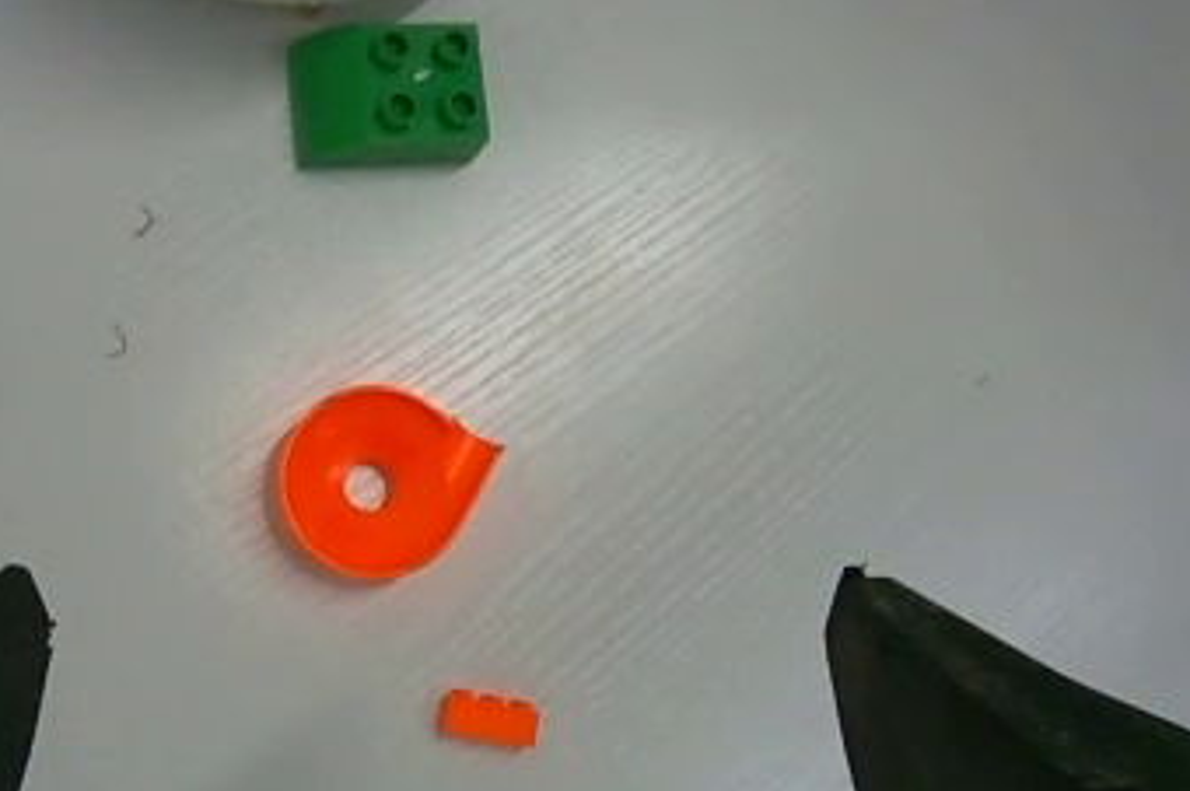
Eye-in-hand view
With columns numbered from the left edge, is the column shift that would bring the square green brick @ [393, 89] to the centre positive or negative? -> Positive
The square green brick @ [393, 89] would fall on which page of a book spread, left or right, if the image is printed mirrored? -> Right
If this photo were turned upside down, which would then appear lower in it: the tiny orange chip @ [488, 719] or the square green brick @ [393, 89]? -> The square green brick
